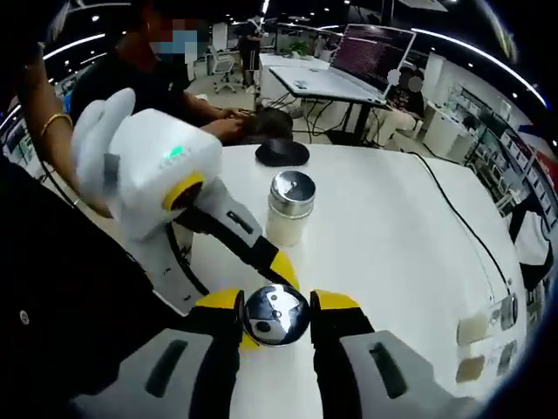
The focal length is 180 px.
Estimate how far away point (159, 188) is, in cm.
6.3
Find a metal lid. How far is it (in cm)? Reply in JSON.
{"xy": [275, 310], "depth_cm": 10.1}
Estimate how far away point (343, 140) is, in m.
1.690
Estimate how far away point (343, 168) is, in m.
0.344
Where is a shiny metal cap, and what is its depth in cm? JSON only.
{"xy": [293, 188], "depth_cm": 17.2}
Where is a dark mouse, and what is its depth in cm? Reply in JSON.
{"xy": [275, 152], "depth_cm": 32.3}
